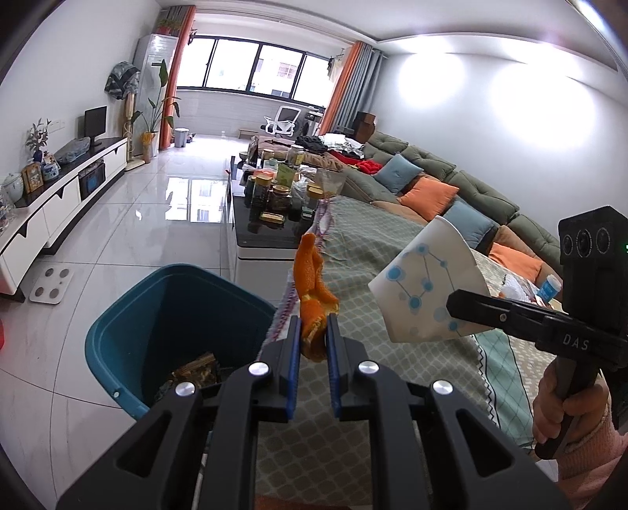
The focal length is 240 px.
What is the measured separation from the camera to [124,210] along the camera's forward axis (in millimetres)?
1364

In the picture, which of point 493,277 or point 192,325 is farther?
point 493,277

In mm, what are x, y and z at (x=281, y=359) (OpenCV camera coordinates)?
(-13, 37, 84)

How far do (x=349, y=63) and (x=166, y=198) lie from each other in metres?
3.06

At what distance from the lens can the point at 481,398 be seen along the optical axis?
167 mm

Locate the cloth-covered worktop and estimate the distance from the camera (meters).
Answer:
(393, 353), 0.184 meters

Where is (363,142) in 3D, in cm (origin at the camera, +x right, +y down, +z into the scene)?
(66.8, -163.1, 304.0)

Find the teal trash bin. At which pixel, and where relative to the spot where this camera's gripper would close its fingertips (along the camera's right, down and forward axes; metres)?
(118, 337), offset (-0.219, 0.051, 0.061)

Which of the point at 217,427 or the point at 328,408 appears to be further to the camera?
the point at 328,408

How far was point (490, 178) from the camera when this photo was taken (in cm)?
160.6

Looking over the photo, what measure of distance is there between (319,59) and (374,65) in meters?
1.42

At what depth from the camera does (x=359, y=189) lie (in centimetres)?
195.3

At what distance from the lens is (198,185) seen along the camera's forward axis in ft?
6.51

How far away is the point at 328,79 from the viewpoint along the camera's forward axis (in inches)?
142.88

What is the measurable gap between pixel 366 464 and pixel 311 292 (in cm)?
12.0

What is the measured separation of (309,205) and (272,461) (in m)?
1.02

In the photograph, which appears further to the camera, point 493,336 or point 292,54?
point 292,54

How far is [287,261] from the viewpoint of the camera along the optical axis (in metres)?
0.88

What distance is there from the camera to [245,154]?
154.5cm
